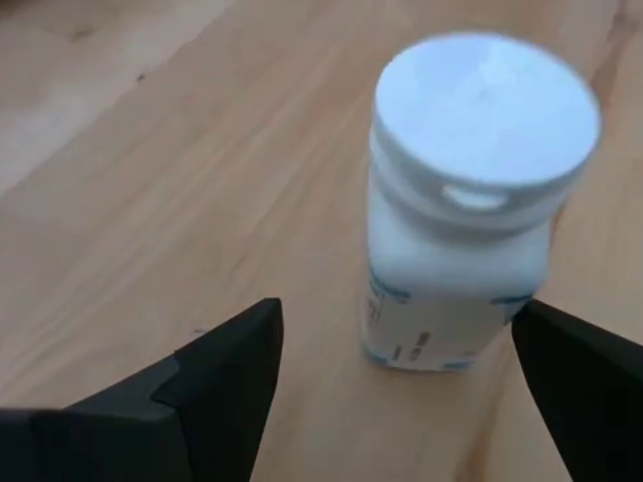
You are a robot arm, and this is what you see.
The white cap — how wide is it in reality?
[A] 4 centimeters
[B] 2 centimeters
[C] 12 centimeters
[D] 7 centimeters
Answer:
[A] 4 centimeters
At what distance from the camera does the white cap appear?
[A] 12 centimeters
[B] 4 centimeters
[C] 7 centimeters
Answer:
[C] 7 centimeters
